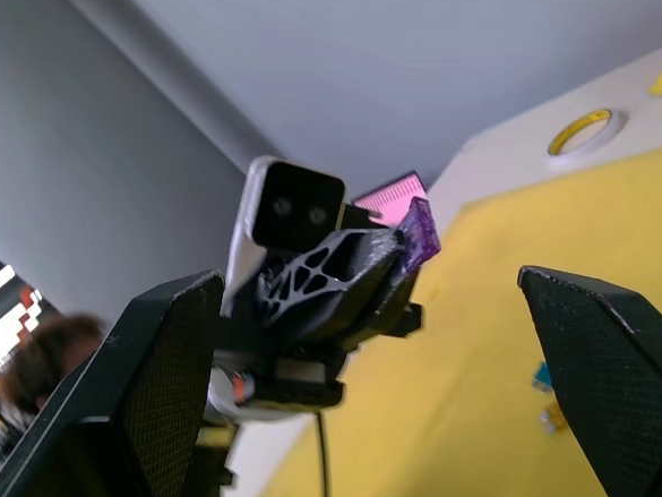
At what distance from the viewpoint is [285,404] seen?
159 millimetres

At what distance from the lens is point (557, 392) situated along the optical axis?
0.296ft

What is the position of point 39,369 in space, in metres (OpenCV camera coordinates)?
(-0.567, 0.235, 0.860)

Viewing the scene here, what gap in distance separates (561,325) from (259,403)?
10.6cm

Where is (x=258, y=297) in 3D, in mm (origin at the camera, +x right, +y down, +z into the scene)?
(-28, 19, 174)

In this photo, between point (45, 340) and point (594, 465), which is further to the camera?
point (45, 340)

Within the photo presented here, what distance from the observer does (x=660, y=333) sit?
67 mm

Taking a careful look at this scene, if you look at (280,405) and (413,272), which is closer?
(413,272)

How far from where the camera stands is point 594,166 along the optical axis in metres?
0.46

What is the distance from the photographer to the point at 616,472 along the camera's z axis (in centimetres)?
7.1

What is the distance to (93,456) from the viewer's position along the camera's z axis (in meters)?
0.06

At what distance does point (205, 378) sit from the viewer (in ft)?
0.29

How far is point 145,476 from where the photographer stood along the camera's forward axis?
0.06m

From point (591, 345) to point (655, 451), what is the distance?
18mm

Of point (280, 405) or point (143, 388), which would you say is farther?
point (280, 405)

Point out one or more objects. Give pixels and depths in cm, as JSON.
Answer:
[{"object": "purple fuse", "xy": [421, 230], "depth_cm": 10.3}]

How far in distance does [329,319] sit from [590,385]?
68 mm

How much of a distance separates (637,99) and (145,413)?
61.4 cm
